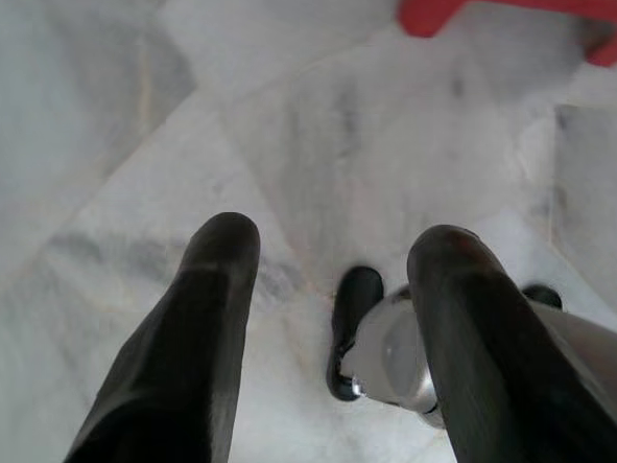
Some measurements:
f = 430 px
Quick one: depth of the spot at (559, 165)? A rough figure will do. Write numbers in words. -> twenty-six inches
which is deeper the spot at (388, 357) or the spot at (435, 105) -> the spot at (435, 105)
What is the depth value of the spot at (352, 56)? A rough figure will do. Write numbers in words. -> twenty-five inches
